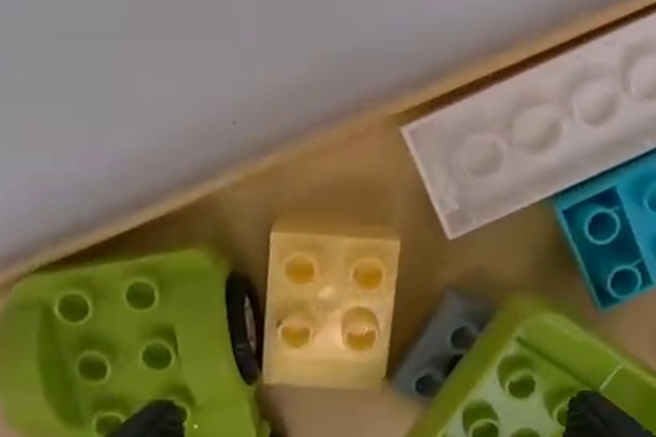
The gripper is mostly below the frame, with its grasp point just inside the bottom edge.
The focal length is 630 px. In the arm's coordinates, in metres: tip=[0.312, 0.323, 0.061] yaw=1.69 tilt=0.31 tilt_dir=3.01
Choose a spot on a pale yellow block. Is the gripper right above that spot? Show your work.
Pale yellow block: at (333, 270)
Spot straight below the gripper: (356, 297)
Gap right in the image ~ -0.006 m
Gap up in the image ~ 0.007 m
Image right, in the arm's axes = (cos(yaw), sin(yaw)) = (cos(1.69), sin(1.69)) = (-0.119, 0.993)
Image up, in the arm's axes = (-sin(yaw), cos(yaw)) = (-0.993, -0.119)
Move = gap right * image right + gap up * image up = -0.006 * (-0.119, 0.993) + 0.007 * (-0.993, -0.119) = (-0.006, -0.007) m
Target = tip + move = (0.312, 0.323) + (-0.006, -0.007) = (0.306, 0.316) m
Distance to move = sqrt((-0.006)**2 + (-0.007)**2) = 0.009 m
Lined up (within 0.02 m)? 0.009 < 0.02, so yes
